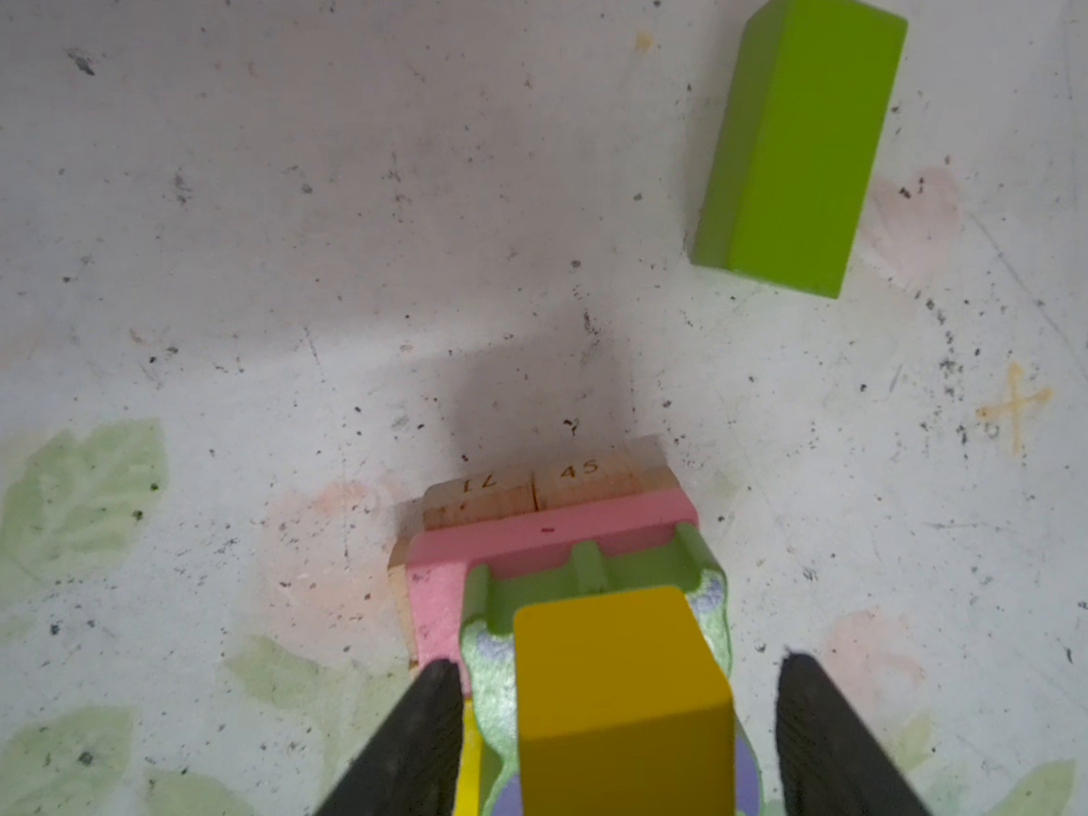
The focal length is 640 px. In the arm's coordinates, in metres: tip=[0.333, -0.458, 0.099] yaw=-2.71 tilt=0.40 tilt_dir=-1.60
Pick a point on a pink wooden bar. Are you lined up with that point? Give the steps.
Pink wooden bar: pixel (553, 538)
Spot straight below the gripper: (618, 704)
Error right in the picture ≈ -0.007 m
Error up in the picture ≈ 0.007 m
Picture right, in the arm's axes = (cos(yaw), sin(yaw)) = (cos(-2.71), sin(-2.71)) = (-0.908, -0.418)
Picture up, in the arm's axes = (-sin(yaw), cos(yaw)) = (0.418, -0.908)
Move = error right × picture right + error up × picture up = -0.007 × (-0.908, -0.418) + 0.007 × (0.418, -0.908) = (0.009, -0.003) m
Target = tip + move = (0.333, -0.458) + (0.009, -0.003) = (0.342, -0.461) m
Distance to move = √(0.009² + (-0.003)²) = 0.009 m
Lined up (within 0.02 m)? 0.009 < 0.02, so yes
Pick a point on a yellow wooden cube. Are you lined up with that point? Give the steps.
Yellow wooden cube: pixel (624, 732)
Spot straight below the gripper: (618, 704)
Error right in the picture ≈ -0.002 m
Error up in the picture ≈ 0.003 m
Picture right, in the arm's axes = (cos(yaw), sin(yaw)) = (cos(-2.71), sin(-2.71)) = (-0.908, -0.418)
Picture up, in the arm's axes = (-sin(yaw), cos(yaw)) = (0.418, -0.908)
Move = error right × picture right + error up × picture up = -0.002 × (-0.908, -0.418) + 0.003 × (0.418, -0.908) = (0.003, -0.002) m
Target = tip + move = (0.333, -0.458) + (0.003, -0.002) = (0.336, -0.460) m
Distance to move = √(0.003² + (-0.002)²) = 0.004 m
Lined up (within 0.02 m)? 0.004 < 0.02, so yes
